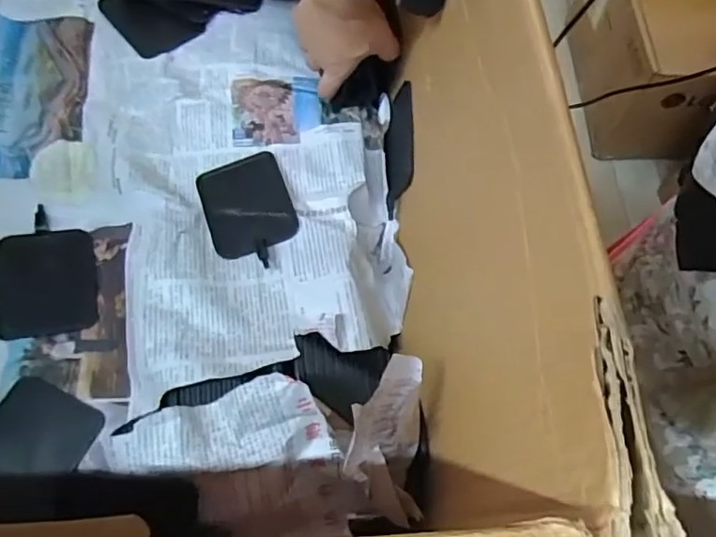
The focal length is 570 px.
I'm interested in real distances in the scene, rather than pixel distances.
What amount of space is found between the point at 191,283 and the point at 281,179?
0.134m

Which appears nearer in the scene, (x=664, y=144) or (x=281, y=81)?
(x=281, y=81)

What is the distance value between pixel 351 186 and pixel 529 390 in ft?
1.151

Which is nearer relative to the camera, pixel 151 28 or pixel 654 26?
pixel 151 28

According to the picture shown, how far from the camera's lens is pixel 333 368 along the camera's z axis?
1.530ft

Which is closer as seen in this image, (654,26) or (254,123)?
(254,123)

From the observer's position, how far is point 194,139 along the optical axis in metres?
0.572

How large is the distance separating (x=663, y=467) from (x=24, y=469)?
44.7 cm

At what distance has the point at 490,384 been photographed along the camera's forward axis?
28.7 centimetres

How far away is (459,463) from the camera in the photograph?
33.1 cm

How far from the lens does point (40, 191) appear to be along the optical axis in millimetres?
535

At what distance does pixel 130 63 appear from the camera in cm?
59.8

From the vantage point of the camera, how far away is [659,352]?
377 mm

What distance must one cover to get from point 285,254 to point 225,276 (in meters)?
0.057

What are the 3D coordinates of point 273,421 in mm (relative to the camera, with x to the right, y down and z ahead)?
(-64, 117, 434)

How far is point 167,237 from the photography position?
504mm

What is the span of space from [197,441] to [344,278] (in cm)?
17.8

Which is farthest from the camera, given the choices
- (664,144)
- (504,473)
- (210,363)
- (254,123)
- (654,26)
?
(664,144)

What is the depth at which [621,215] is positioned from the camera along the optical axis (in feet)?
3.564

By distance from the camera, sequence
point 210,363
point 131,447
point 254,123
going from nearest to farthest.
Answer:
1. point 131,447
2. point 210,363
3. point 254,123

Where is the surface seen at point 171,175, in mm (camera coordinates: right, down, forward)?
(-185, -92, 564)

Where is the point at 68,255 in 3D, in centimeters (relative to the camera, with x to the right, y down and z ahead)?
(-26.2, -1.1, 51.7)

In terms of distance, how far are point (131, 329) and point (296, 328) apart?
135mm
